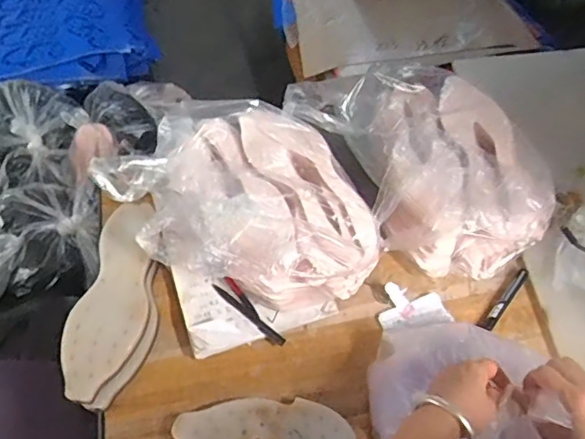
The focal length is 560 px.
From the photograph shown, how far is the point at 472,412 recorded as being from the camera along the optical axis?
1.758 feet

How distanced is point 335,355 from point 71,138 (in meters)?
1.15

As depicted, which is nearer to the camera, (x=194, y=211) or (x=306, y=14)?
(x=194, y=211)

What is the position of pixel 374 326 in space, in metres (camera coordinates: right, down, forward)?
(0.113, 0.147, 0.761)

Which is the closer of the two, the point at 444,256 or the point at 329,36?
the point at 444,256

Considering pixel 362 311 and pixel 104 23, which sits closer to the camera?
pixel 362 311

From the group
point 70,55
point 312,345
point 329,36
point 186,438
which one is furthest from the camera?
point 70,55

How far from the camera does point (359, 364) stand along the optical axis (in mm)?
736

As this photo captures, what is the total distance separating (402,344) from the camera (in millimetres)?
699

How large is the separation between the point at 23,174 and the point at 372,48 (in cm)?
97.1

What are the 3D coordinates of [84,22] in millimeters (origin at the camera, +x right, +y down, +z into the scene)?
(-716, -679, 1916)

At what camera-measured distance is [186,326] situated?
0.76 meters

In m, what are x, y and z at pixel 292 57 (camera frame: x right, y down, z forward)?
(0.001, -0.457, 1.567)

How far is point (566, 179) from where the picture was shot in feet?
2.82

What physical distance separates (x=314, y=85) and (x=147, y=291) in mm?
398

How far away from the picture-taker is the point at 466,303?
30.49 inches

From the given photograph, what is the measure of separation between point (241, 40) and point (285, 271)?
6.020 feet

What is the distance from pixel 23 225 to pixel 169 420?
0.75m

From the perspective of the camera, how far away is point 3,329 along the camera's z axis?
1098mm

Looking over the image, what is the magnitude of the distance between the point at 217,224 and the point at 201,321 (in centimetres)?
14.3

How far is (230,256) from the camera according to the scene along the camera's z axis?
0.68 metres

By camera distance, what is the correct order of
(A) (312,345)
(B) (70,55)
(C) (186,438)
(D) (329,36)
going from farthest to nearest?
1. (B) (70,55)
2. (D) (329,36)
3. (A) (312,345)
4. (C) (186,438)

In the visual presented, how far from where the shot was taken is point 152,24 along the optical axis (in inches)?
84.61
